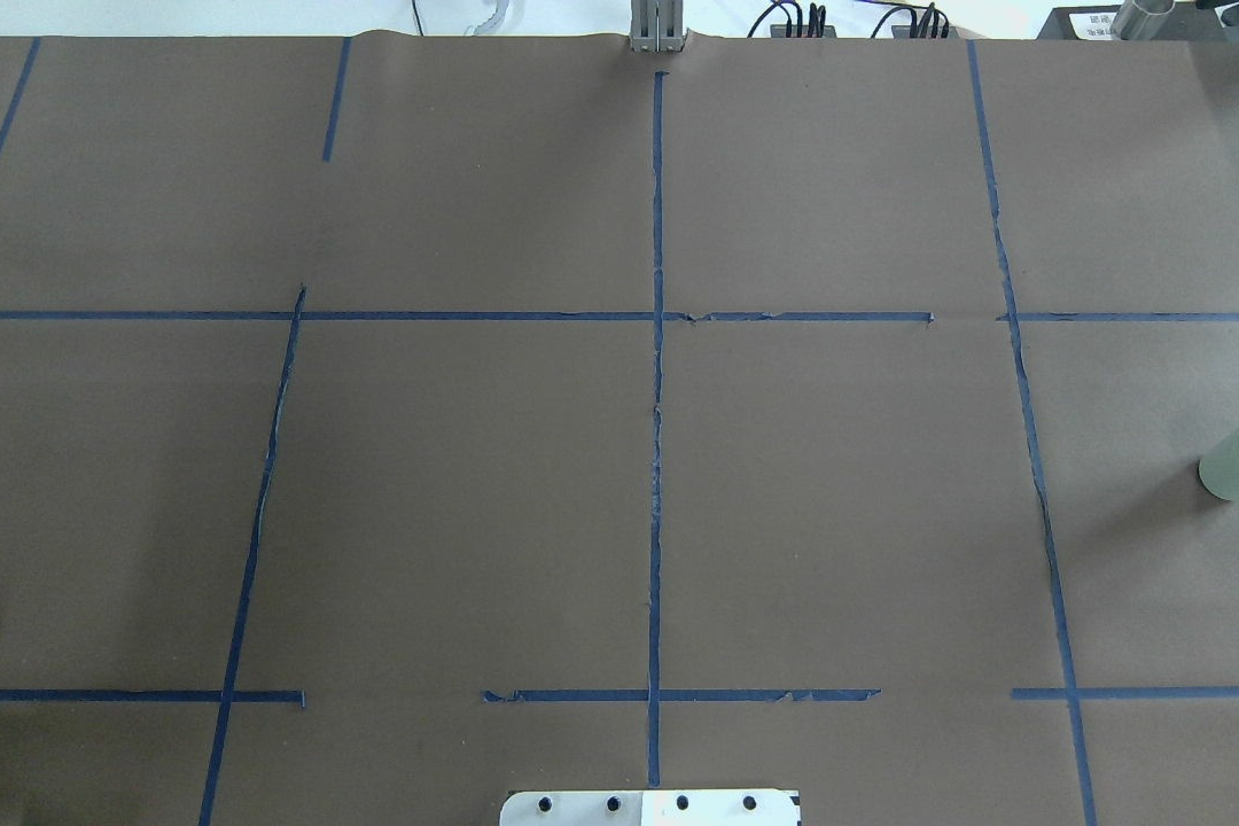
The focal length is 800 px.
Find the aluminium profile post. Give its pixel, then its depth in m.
(656, 25), 0.994 m
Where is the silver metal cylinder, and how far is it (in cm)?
(1137, 20), 107.6 cm
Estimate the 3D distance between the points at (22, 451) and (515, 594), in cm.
54.4
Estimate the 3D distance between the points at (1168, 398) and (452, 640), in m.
0.793
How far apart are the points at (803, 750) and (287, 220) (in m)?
0.811
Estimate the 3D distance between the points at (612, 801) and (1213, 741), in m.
0.562
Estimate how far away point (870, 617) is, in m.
0.785
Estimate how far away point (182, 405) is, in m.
0.856
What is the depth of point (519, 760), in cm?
73.3
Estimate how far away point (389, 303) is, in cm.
89.6
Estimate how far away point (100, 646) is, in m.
0.766
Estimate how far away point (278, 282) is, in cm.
90.2
